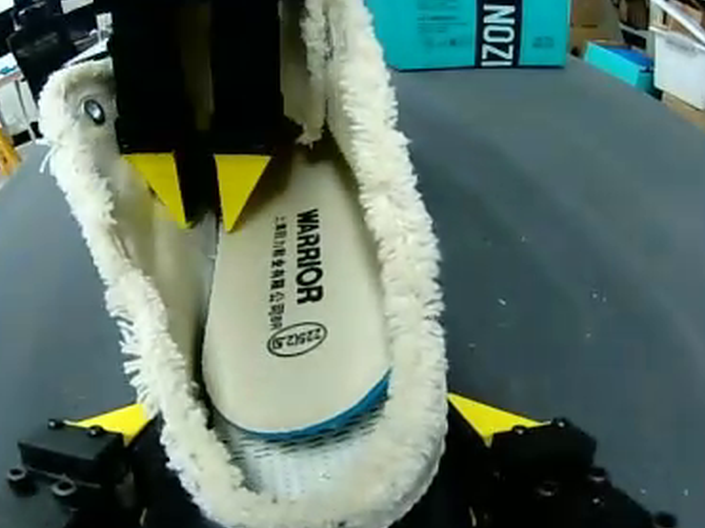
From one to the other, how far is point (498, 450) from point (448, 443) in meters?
0.026

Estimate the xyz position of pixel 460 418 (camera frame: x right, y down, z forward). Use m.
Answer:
(0.028, 0.040, 0.096)

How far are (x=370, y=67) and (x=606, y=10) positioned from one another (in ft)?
7.762

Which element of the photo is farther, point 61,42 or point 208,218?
point 61,42

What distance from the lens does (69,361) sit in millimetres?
131

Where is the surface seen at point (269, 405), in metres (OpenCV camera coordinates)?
(-0.020, 0.036, 0.096)

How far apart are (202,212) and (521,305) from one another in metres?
0.138

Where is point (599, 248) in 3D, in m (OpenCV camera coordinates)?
(0.123, -0.006, 0.171)

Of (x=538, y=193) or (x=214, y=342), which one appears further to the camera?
(x=538, y=193)

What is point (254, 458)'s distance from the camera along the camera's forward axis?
88 millimetres

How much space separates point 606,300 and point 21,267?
29.9 cm

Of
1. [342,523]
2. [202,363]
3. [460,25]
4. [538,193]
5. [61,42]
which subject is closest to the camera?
[342,523]

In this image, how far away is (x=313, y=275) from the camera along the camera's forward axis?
0.124 m

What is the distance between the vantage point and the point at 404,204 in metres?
0.101

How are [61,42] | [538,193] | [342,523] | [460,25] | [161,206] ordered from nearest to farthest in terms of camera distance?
[342,523] < [161,206] < [538,193] < [460,25] < [61,42]

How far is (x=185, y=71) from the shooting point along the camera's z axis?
132 millimetres

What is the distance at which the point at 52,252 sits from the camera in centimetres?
18.1

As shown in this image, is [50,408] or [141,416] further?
[50,408]

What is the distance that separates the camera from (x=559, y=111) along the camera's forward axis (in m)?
0.294

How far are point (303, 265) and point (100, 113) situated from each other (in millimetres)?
101

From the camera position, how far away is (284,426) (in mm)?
92

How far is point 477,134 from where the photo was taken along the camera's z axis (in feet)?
0.844

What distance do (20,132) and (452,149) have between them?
4133 mm
